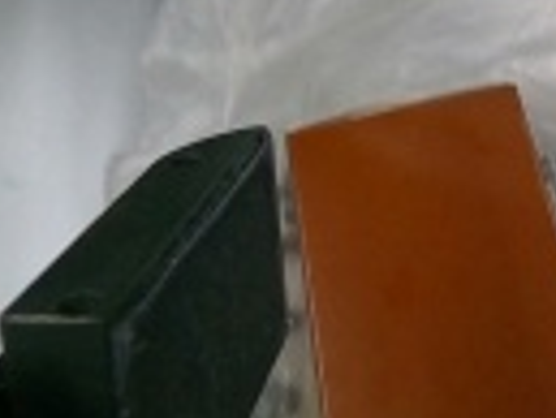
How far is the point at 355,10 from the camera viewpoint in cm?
20.9

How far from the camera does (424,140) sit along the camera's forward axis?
18.5 cm

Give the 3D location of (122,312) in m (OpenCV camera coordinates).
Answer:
(-0.010, 0.007, 0.070)

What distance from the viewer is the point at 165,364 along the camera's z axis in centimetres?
7.5

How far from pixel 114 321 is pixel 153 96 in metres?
0.15

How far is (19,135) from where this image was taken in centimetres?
28.4

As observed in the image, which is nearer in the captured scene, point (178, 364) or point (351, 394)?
point (178, 364)

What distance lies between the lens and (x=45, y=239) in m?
0.26

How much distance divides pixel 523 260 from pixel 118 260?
0.11 metres

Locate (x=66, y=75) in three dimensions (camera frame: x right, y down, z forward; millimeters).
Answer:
(-59, -39, 292)

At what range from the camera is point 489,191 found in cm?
17.5

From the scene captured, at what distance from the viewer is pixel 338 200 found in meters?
0.18

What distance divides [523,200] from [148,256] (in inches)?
4.35

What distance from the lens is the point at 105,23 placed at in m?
0.30

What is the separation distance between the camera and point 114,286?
0.239 ft

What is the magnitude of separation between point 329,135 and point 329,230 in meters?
0.02

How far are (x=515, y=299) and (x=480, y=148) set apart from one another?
3.3cm

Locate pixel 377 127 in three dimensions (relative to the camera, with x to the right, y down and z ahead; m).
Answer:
(0.020, -0.016, 0.189)

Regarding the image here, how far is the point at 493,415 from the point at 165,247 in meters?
0.09
